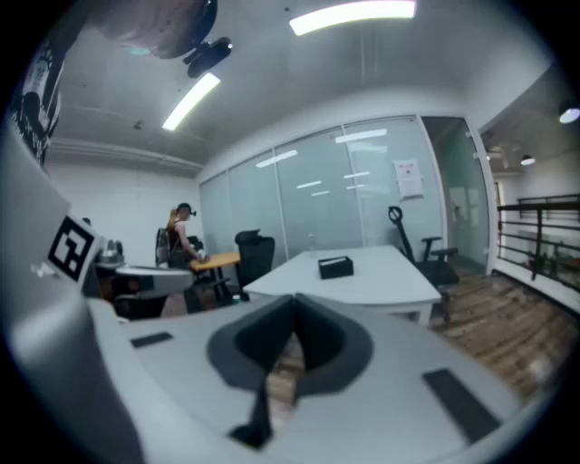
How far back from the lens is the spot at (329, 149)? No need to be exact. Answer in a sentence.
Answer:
Along the camera's viewing axis, the spot at (329, 149) is 1.7 metres out.
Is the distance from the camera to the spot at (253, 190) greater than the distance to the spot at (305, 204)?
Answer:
yes
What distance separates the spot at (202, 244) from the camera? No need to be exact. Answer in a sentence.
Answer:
In camera coordinates, the spot at (202, 244) has a depth of 2.9 metres.
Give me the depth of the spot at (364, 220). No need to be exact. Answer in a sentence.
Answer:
Relative to the camera, the spot at (364, 220) sits at a depth of 1.6 metres.
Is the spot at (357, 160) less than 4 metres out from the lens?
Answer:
yes
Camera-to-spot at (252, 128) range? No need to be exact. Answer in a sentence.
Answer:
Seen from the camera, the spot at (252, 128) lies at a depth of 2.2 metres.
